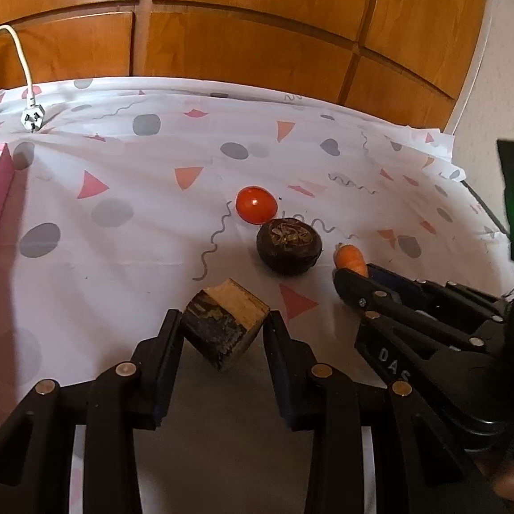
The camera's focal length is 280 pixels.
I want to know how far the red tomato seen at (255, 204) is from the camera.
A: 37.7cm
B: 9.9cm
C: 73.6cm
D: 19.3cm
D
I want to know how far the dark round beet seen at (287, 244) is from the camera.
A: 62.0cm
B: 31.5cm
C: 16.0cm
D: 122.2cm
C
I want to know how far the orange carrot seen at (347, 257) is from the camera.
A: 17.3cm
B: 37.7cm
A
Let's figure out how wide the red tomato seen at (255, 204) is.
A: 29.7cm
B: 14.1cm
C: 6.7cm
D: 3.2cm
D
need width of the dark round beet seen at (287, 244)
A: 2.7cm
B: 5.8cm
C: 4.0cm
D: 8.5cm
C
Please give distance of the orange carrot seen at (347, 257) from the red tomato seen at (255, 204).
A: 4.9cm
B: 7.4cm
B
